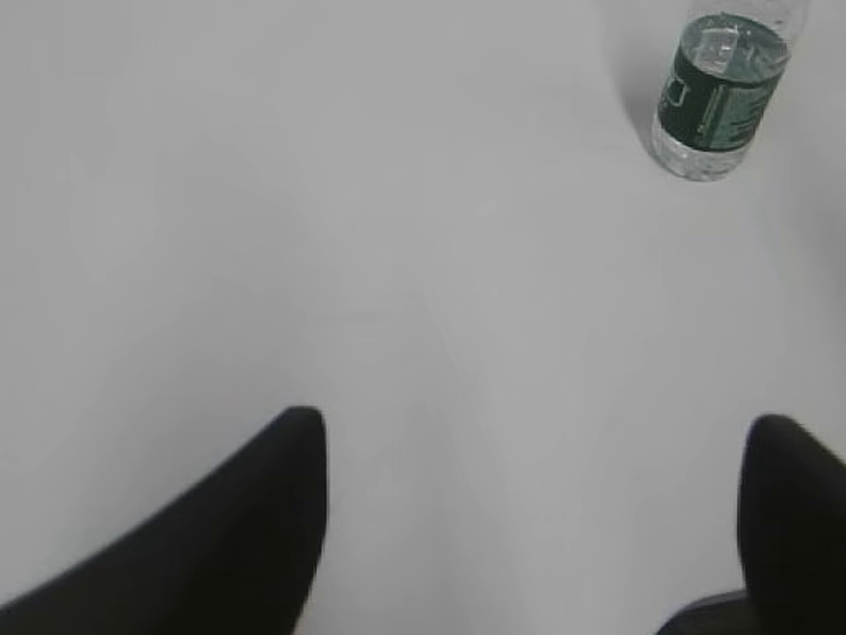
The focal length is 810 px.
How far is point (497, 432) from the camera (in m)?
0.37
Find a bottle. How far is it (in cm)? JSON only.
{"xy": [749, 9], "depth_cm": 39.7}
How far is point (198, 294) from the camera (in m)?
0.40
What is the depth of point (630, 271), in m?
0.43
